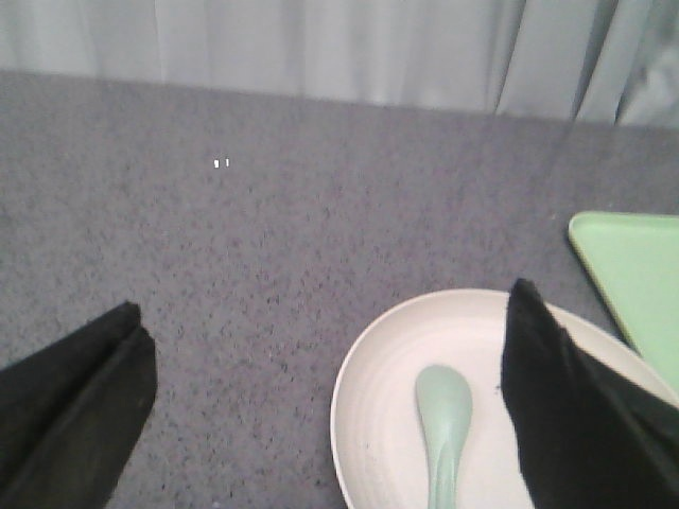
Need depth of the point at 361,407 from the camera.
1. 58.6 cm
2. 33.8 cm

2.

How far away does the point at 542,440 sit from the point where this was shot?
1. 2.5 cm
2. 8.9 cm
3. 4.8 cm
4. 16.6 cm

2.

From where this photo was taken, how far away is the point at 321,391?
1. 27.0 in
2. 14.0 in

2.

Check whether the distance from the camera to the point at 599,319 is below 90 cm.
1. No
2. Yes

2.

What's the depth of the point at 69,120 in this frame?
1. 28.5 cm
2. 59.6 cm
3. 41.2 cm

2.

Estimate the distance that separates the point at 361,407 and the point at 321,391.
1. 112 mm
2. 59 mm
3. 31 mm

3.

